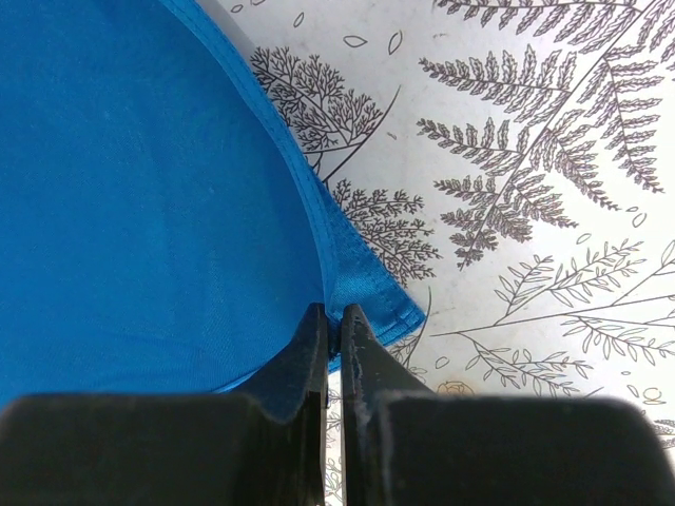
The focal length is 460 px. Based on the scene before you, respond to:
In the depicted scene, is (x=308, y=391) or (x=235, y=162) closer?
(x=308, y=391)

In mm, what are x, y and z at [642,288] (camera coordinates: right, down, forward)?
(104, 12, 154)

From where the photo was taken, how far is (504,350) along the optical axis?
0.175 metres

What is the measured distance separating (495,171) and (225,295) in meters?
0.111

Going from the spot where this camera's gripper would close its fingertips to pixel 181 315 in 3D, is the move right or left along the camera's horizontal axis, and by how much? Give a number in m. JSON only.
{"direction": "left", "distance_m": 0.065}

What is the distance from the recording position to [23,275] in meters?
0.201

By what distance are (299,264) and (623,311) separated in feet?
0.382

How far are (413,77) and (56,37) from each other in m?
0.120

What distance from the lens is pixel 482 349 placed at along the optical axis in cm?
17.7

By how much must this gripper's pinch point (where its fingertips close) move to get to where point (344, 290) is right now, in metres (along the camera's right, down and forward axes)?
(0.003, -0.006, 0.023)

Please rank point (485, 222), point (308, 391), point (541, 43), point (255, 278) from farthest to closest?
point (255, 278), point (485, 222), point (541, 43), point (308, 391)

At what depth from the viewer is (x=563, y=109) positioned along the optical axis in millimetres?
136

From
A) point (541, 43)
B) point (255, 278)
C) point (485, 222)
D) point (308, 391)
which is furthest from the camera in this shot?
point (255, 278)

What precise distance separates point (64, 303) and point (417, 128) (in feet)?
0.559

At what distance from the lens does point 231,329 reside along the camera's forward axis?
189 millimetres

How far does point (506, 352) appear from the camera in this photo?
17.6 cm

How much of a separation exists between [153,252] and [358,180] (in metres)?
0.087

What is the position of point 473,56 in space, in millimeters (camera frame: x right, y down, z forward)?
(40, -58, 135)

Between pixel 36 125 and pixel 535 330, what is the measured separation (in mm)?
201

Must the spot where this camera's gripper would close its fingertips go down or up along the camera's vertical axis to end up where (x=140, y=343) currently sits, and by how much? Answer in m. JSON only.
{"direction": "down", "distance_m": 0.021}

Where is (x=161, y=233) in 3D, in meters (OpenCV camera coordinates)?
(-0.068, -0.008, 0.177)

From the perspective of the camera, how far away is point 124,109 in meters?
0.158

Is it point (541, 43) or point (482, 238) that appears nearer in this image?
point (541, 43)

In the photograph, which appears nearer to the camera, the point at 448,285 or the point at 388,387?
the point at 388,387

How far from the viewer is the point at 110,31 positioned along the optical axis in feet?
0.486

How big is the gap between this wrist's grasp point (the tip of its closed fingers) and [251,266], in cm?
4.4

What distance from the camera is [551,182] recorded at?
0.477 feet
